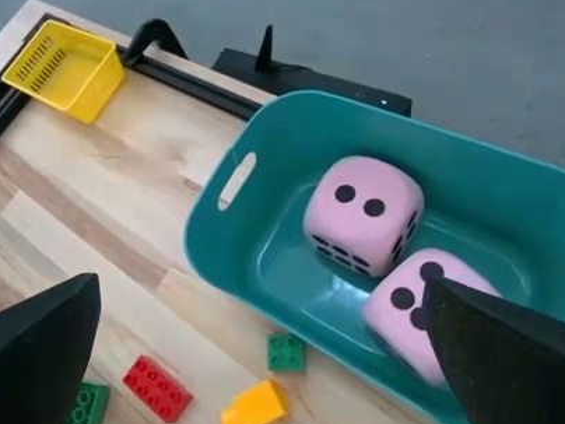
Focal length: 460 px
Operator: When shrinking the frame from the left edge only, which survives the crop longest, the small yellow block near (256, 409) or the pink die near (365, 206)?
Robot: the pink die
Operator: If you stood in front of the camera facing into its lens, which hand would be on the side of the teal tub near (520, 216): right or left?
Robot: left
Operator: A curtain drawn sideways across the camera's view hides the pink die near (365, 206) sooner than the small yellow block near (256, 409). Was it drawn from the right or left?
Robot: right
